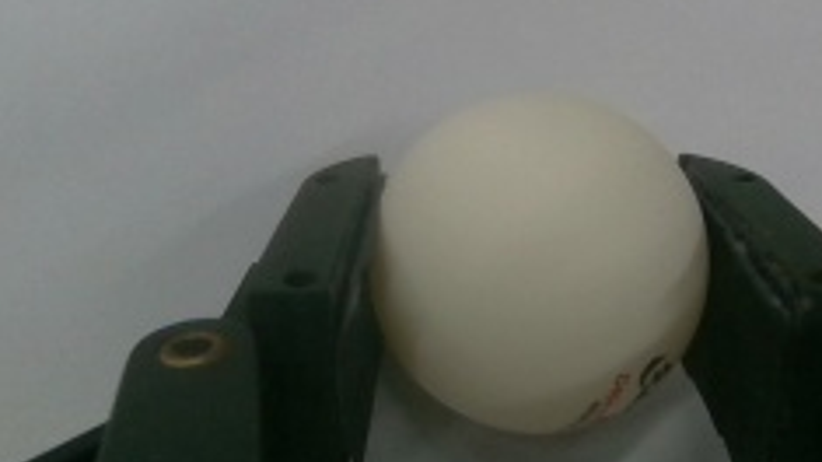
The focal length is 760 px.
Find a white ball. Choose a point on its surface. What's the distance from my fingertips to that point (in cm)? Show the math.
Where the fingertips would meet: at (520, 222), depth ≈ 11.4 cm
White ball: at (540, 267), depth ≈ 6.9 cm
Forward = object depth - fingertip depth = 6.9 - 11.4 = -4.5 cm
Right of the fingertips ≈ -0.2 cm
Down from the fingertips ≈ 0.1 cm
Total distance = sqrt(forward^2 + right^2 + down^2) = sqrt((-4.5)^2 + (-0.2)^2 + 0.1^2) = 4.5 cm
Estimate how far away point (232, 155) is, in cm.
12.0
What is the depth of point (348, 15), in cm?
13.5
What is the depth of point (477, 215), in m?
0.070
